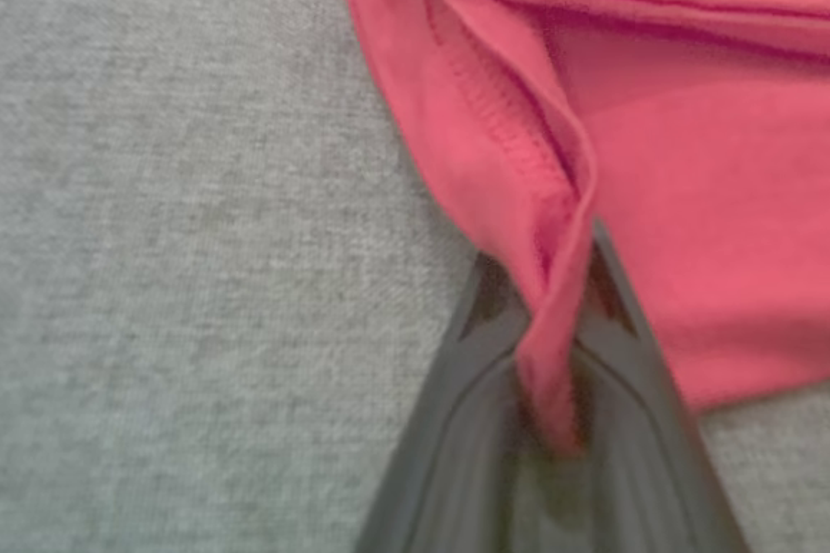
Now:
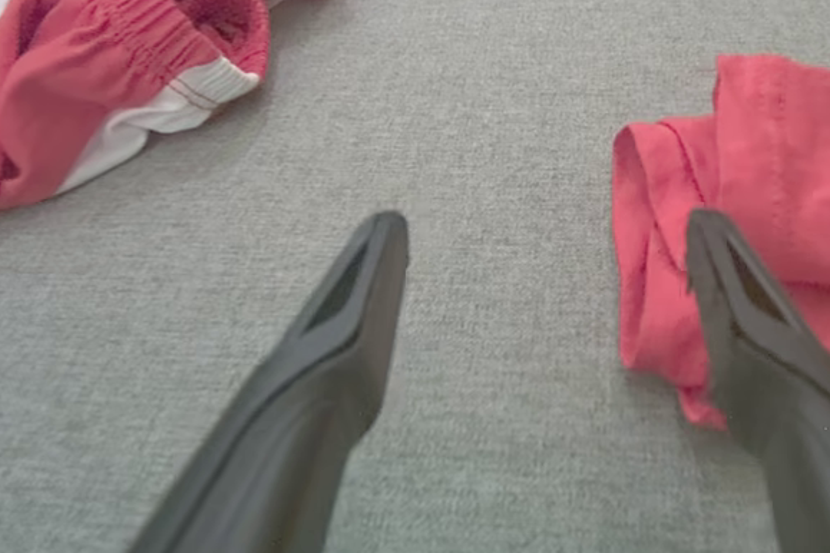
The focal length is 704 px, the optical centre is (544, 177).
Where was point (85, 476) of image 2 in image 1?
out of view
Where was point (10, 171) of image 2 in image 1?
out of view
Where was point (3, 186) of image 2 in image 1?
out of view
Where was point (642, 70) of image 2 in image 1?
out of view
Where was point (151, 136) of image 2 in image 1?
out of view
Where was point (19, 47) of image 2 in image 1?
out of view
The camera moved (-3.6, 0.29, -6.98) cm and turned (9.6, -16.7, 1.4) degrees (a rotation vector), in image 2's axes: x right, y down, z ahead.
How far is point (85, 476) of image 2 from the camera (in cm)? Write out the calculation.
In image 1: out of view, so can't triangulate
Depth ≈ 13.4 cm
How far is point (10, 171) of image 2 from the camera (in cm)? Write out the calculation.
In image 1: out of view, so can't triangulate
Depth ≈ 18.8 cm
